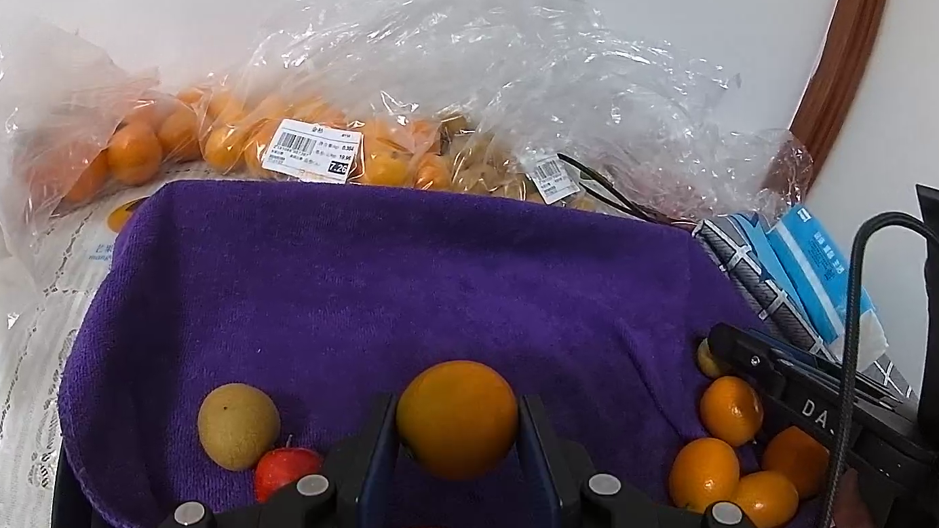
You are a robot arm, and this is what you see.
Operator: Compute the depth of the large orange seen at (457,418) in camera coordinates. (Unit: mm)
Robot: 102 millimetres
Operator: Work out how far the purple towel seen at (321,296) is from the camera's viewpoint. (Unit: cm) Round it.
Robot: 18 centimetres
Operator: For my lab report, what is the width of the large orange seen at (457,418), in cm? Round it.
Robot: 3 centimetres
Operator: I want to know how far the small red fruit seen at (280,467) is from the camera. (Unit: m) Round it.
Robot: 0.10 metres
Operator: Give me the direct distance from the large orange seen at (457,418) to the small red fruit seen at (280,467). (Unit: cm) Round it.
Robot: 5 centimetres
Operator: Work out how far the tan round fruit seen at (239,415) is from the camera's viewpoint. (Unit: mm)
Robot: 105 millimetres
